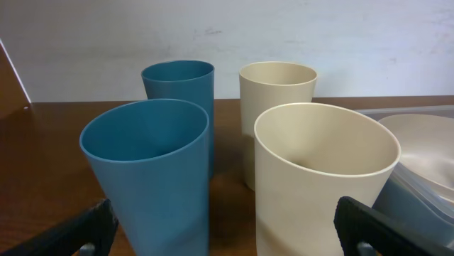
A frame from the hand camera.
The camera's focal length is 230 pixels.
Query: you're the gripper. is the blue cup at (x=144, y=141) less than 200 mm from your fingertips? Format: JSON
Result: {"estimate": true}
